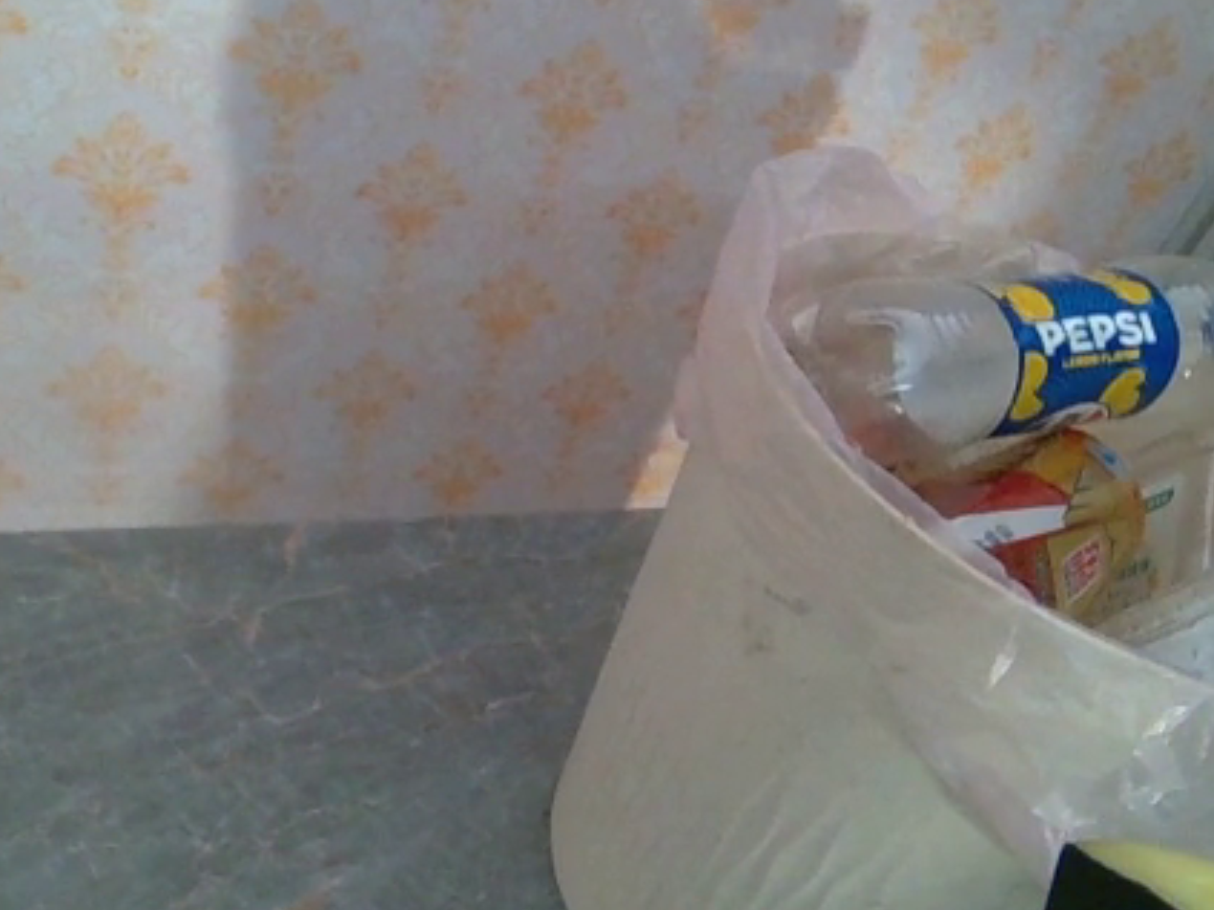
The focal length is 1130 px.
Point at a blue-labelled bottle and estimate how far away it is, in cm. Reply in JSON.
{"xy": [928, 368], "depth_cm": 35.4}
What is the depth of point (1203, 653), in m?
0.355
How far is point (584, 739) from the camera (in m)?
0.531
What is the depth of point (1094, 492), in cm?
38.2
